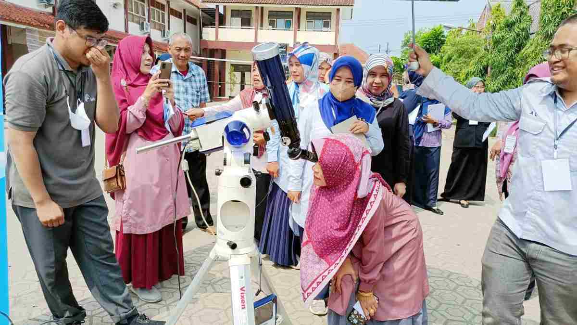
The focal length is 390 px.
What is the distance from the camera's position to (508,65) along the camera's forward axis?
1211 cm

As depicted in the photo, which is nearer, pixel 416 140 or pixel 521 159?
pixel 521 159

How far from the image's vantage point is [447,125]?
492 cm

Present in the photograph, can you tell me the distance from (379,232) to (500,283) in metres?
0.63

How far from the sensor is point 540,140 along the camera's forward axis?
5.53 feet

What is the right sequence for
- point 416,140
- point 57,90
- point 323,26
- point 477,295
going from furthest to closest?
1. point 323,26
2. point 416,140
3. point 477,295
4. point 57,90

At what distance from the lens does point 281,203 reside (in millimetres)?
3279

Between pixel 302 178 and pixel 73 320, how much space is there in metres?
1.62

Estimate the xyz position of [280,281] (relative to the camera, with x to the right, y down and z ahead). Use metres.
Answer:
(-0.06, 0.93, 3.08)

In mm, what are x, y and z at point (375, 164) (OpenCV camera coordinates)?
(677, 19, 3064)

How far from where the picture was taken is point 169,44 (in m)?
3.63

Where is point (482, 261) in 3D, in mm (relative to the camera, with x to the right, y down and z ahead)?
(965, 490, 1964)

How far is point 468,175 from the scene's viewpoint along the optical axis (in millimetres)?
5535

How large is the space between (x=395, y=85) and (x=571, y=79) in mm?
3275

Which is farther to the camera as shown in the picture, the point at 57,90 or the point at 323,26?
the point at 323,26

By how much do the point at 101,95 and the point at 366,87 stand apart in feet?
6.40

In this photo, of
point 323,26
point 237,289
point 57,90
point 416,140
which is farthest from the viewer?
point 323,26

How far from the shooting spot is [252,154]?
1.64 metres

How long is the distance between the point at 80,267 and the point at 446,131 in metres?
15.2

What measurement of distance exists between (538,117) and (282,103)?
111cm

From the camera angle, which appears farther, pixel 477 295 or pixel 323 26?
pixel 323 26

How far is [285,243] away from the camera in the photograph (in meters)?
3.26

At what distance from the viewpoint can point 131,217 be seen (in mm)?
2623
